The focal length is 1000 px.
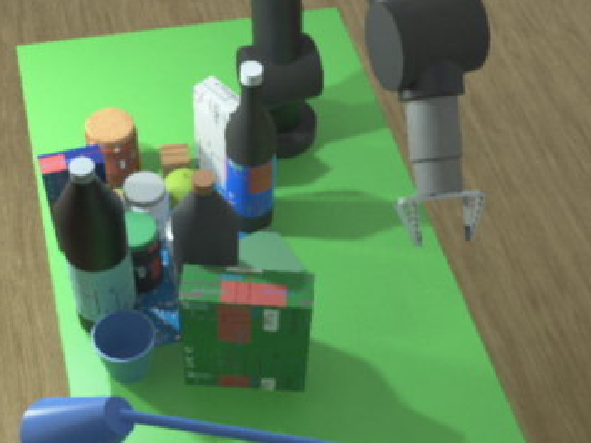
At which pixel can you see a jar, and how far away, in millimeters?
(145, 251), 1427 millimeters

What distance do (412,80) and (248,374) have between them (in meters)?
0.468

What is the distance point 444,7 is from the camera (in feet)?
3.805

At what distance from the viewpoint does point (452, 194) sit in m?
1.206

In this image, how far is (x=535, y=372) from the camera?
2.495 meters

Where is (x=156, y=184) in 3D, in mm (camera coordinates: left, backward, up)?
(207, -1511, 54)

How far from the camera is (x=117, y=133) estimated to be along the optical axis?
1570mm

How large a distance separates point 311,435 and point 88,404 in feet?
1.587

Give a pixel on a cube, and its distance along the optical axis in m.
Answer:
(173, 158), 1.626 m

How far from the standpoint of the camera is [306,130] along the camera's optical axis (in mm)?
1698

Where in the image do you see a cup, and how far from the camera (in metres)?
(125, 342), 1.425 metres

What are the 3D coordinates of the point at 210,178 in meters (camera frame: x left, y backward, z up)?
(0.104, -1.234, 0.052)

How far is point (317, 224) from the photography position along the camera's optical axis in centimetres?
160.8

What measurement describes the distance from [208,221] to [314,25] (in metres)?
0.786

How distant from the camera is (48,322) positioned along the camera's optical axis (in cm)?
252.7

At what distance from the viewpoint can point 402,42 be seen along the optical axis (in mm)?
1139
